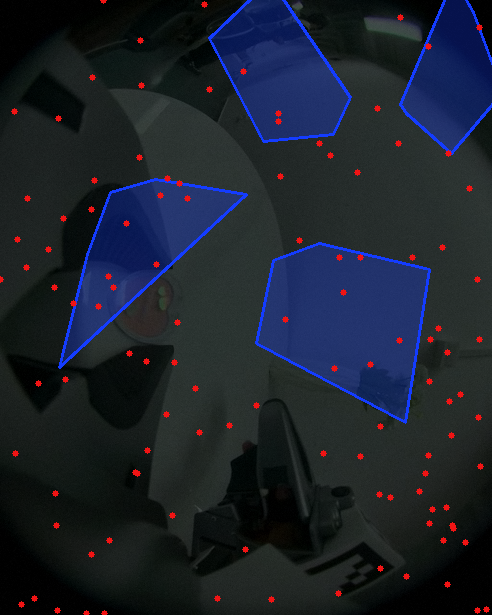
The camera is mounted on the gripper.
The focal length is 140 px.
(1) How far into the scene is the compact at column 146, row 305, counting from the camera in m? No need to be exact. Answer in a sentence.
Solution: The camera is separated from the compact at column 146, row 305 by 0.09 m.
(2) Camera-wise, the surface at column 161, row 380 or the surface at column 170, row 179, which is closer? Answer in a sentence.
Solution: Comparing the surface at column 161, row 380 with the surface at column 170, row 179, the nearer to the camera is the surface at column 161, row 380.
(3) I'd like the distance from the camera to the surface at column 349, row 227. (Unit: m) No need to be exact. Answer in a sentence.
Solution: By my estimate, the surface at column 349, row 227 is 0.42 m from the camera.
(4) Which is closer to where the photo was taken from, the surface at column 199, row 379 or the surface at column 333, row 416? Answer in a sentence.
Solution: Of the surface at column 199, row 379 and the surface at column 333, row 416, the lower depth value goes to the surface at column 199, row 379.
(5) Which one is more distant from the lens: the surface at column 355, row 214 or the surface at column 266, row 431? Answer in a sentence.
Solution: Given the surface at column 355, row 214 and the surface at column 266, row 431, the farther one from the lens is the surface at column 355, row 214.
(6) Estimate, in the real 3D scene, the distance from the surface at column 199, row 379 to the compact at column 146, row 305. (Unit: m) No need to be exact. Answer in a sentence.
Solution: The real-world distance between the surface at column 199, row 379 and the compact at column 146, row 305 is approximately 0.11 m.
